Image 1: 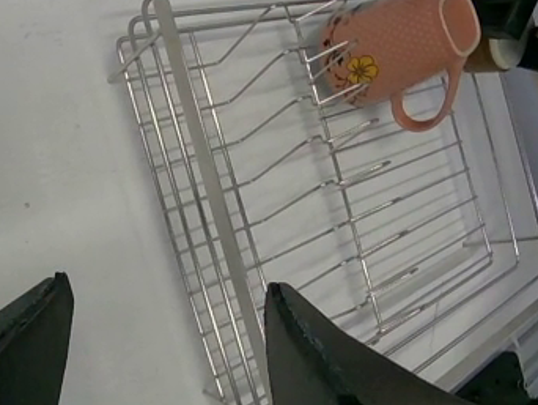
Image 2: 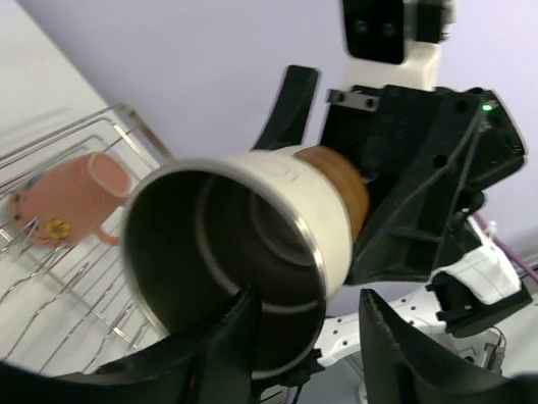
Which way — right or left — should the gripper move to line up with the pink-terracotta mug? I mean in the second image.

left

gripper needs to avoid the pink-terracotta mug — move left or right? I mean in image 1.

left

